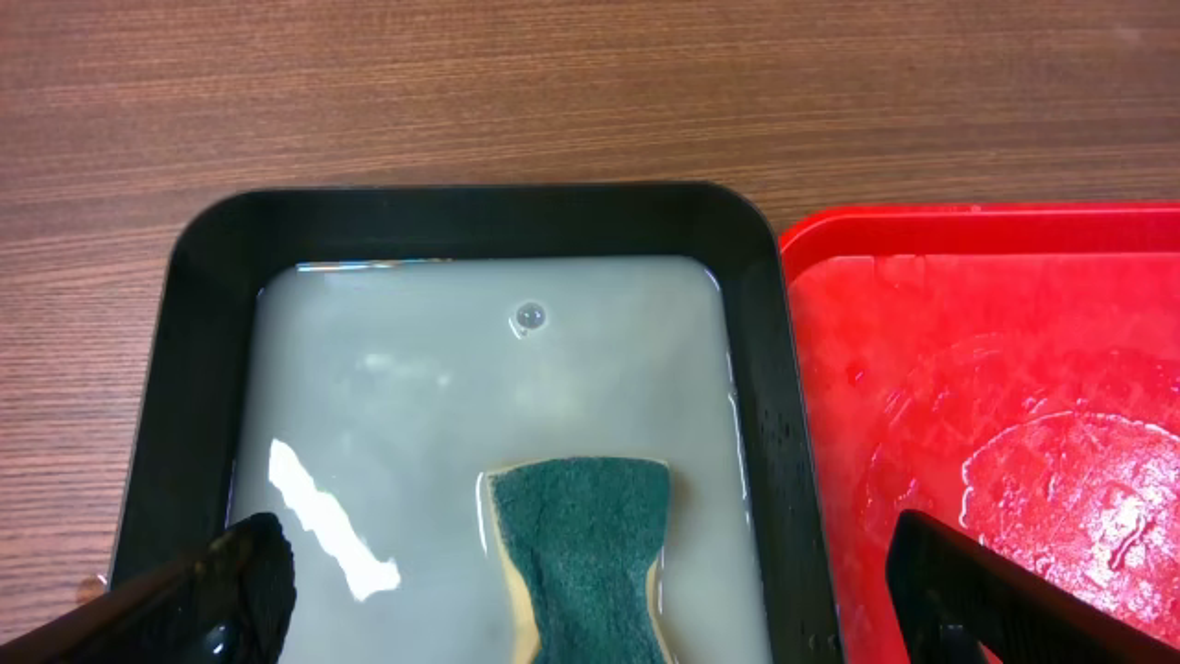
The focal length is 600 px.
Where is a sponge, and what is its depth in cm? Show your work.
Position in the image: (579, 508)
Edges: (504, 560), (655, 560)
Span in pixels = 655 - 504 = 151 px
Physical span ≈ 4.7 cm
Distance = focal length * physical span / span in pixels = 600 * 4.7 / 151 = 18.7 cm
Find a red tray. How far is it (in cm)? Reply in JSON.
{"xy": [985, 314], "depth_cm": 22.8}
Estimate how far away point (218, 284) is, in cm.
19.3
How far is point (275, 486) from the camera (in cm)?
19.5
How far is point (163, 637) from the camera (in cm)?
6.8
